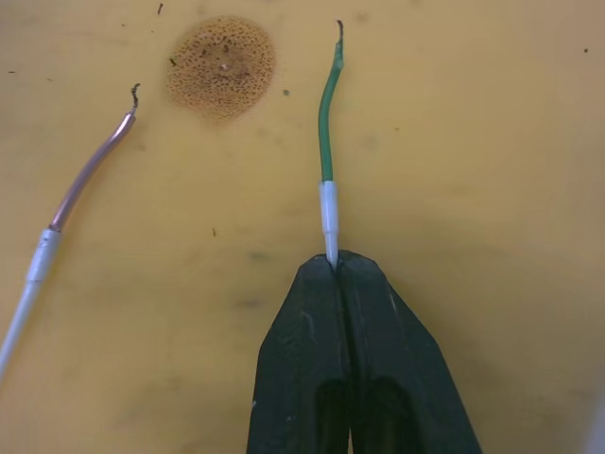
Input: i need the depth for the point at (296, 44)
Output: Roughly 12.4 cm from the viewpoint.
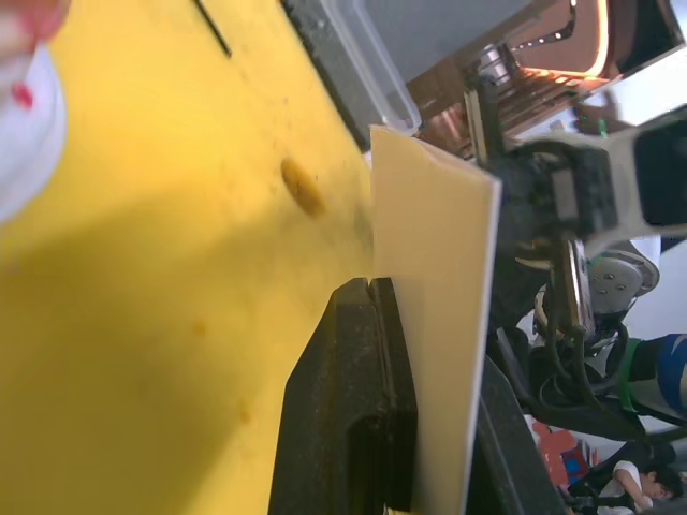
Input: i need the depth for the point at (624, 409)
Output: Roughly 30.3 cm from the viewpoint.
